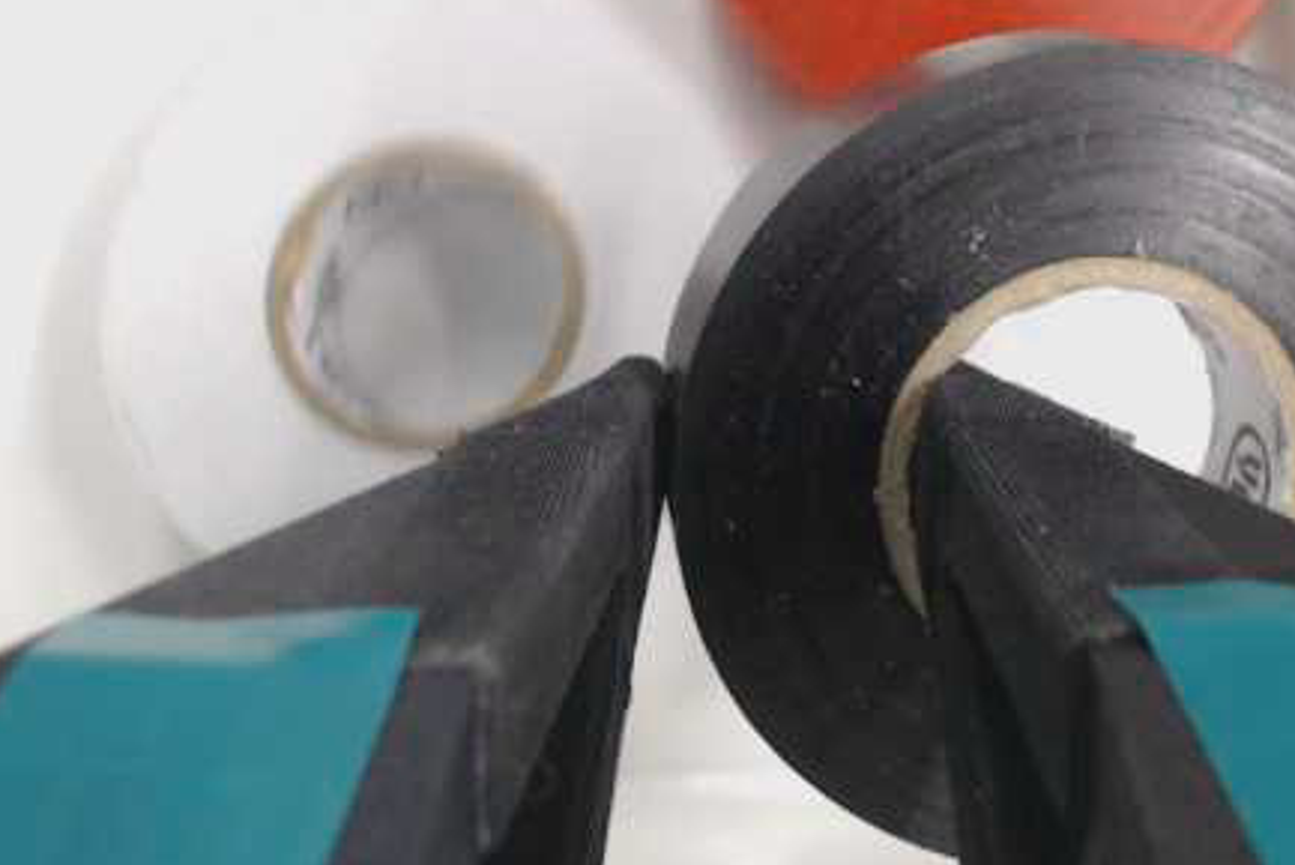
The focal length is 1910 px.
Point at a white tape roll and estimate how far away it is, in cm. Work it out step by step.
Position in the image: (399, 228)
Edge pixels: (104, 357), (670, 90)
Size in the image = √((670 - 104)² + (357 - 90)²) = 626 px
Actual size ≈ 7.1 cm
Depth = focal length · actual size / size in the image = 1910 · 7.1 / 626 = 21.7 cm
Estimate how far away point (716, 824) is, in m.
0.22
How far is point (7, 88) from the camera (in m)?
0.24
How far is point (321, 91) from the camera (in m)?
0.22
